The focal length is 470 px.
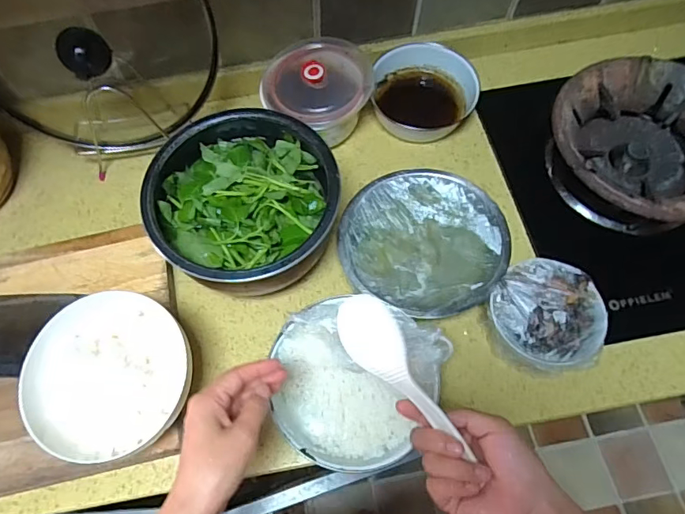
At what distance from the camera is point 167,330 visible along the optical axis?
21.18 inches

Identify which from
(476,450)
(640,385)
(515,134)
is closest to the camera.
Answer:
(476,450)

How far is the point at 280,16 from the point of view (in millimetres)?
678

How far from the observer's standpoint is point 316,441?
21.68 inches

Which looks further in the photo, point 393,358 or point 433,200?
point 433,200

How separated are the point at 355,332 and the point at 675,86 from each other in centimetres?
63.4

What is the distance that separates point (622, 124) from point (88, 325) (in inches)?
30.88

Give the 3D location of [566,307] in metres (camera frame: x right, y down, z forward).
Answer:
(0.250, 0.057, 0.551)

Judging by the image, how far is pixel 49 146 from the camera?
0.706 m

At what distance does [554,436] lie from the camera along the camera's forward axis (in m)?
1.429

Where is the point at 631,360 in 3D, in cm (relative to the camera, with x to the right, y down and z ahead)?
(35.3, 12.6, 60.5)

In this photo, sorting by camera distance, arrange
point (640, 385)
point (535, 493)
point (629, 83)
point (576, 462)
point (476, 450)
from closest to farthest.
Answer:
point (535, 493) → point (476, 450) → point (640, 385) → point (629, 83) → point (576, 462)

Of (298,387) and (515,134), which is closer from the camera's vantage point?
(298,387)

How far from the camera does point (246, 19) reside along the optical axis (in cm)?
66.5

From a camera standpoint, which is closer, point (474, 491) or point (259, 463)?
point (474, 491)

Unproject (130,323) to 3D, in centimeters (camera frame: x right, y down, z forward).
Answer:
(-24.3, 7.7, 52.4)

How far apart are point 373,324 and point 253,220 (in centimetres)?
23.5

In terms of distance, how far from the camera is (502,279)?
572mm

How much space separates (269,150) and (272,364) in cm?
31.0

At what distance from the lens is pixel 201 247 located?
0.561 meters

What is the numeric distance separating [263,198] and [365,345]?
0.253m

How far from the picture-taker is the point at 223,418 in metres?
0.379

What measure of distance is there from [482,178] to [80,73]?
553 millimetres
